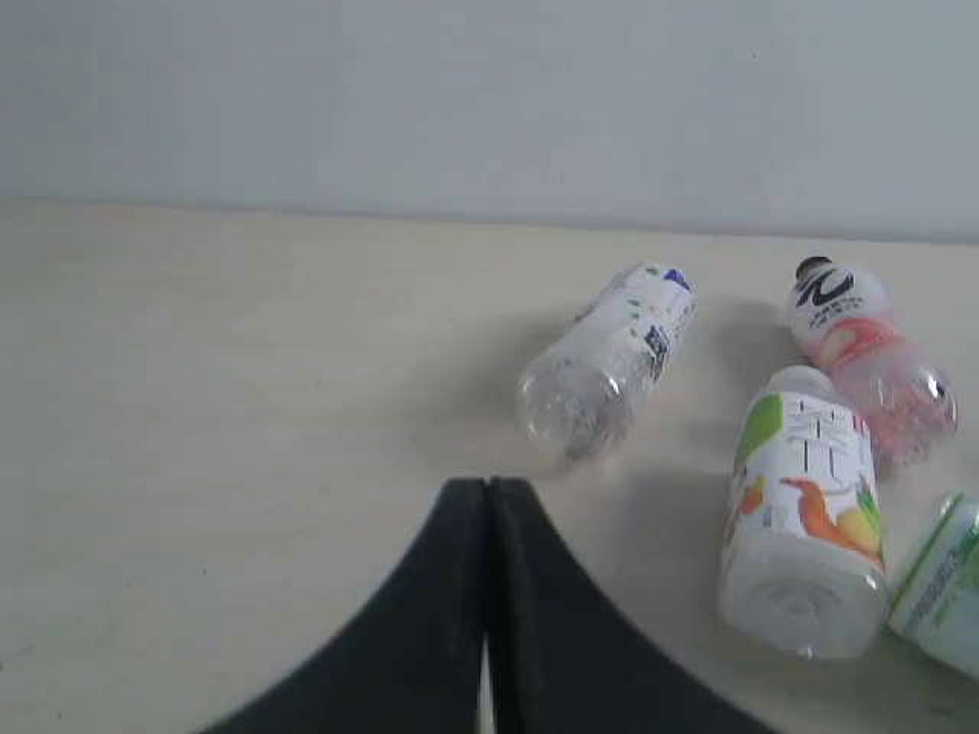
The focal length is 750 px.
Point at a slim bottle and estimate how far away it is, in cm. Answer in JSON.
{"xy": [611, 360], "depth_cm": 40.6}
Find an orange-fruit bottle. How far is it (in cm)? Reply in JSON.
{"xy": [803, 506], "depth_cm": 32.2}
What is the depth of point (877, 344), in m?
0.452
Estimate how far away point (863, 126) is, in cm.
72.1
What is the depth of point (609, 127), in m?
0.684
